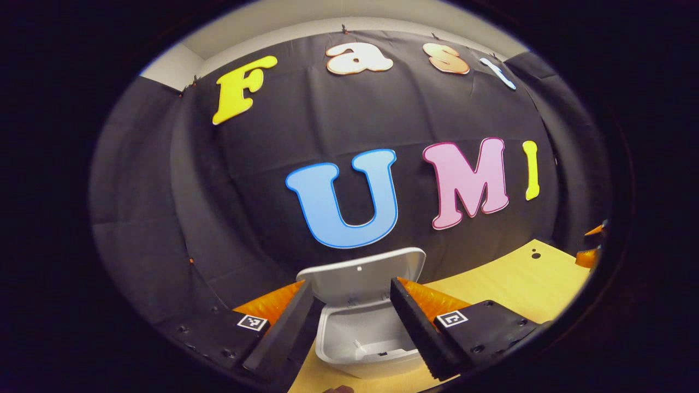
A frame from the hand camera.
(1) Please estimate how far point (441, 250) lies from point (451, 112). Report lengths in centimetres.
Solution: Roughly 55.5cm.
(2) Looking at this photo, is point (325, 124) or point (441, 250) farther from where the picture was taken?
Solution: Point (441, 250) is further.
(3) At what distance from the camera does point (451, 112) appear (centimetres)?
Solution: I'd estimate 42.2cm.
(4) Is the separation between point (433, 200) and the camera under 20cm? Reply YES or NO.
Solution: NO
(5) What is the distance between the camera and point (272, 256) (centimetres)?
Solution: 58.9cm.
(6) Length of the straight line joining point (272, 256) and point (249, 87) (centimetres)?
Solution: Straight line: 71.3cm.
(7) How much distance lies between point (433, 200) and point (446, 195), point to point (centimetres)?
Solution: approx 4.9cm
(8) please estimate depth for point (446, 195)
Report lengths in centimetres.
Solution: About 49.2cm from the camera.
